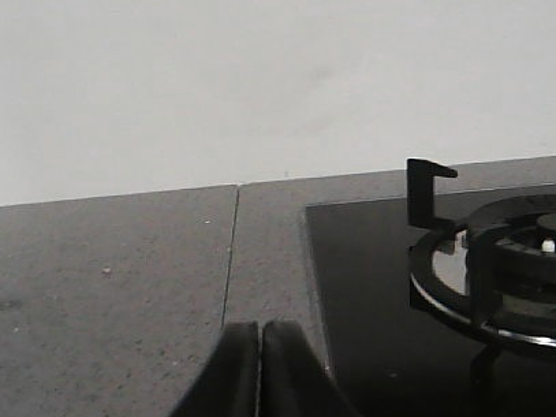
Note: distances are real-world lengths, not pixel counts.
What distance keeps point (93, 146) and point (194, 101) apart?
109mm

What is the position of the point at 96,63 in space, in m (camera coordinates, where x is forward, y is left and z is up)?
(0.632, 0.169, 0.135)

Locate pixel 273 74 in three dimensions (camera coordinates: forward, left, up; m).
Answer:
(0.637, 0.004, 0.126)

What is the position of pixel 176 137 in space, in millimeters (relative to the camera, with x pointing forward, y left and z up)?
(654, 98, 69)

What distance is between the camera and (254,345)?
106 millimetres

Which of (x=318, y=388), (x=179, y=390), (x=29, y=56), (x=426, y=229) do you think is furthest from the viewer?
(x=29, y=56)

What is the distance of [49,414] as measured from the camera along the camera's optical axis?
0.305 m

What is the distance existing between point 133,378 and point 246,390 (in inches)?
9.93

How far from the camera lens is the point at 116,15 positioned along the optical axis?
61.8 cm

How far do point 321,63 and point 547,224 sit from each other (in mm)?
313

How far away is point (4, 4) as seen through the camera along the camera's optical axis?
2.013ft

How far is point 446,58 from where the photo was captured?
63.4 cm

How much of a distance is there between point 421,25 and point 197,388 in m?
0.583

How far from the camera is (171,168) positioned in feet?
2.174

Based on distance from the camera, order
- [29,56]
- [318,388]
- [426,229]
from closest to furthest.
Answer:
1. [318,388]
2. [426,229]
3. [29,56]

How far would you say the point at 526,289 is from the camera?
36.7 centimetres

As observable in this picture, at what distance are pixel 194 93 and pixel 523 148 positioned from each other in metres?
0.318

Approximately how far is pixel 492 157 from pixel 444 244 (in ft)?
0.822

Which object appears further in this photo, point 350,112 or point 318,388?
point 350,112

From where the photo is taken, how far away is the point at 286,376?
9.6 cm

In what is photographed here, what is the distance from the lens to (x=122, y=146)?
0.656 meters

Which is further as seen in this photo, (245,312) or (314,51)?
(314,51)

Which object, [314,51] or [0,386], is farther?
[314,51]
